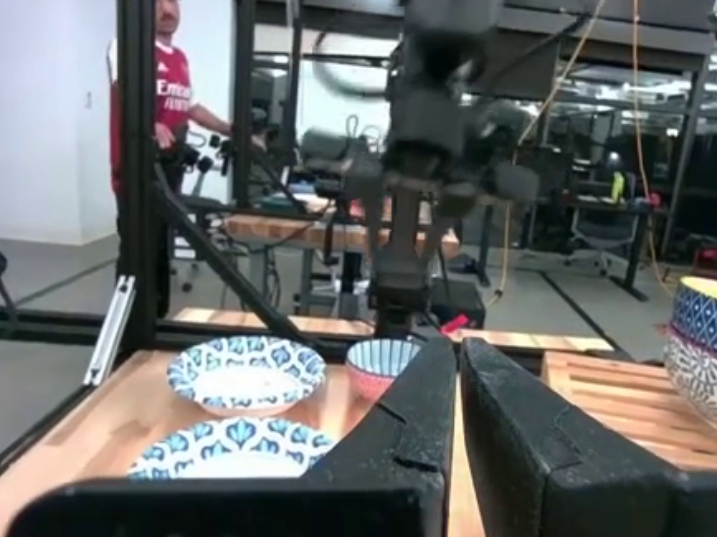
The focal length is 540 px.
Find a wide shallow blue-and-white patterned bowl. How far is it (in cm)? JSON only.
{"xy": [246, 375], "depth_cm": 72.0}
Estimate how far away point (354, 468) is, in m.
0.060
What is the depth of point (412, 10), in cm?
35.3
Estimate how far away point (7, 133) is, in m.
3.726
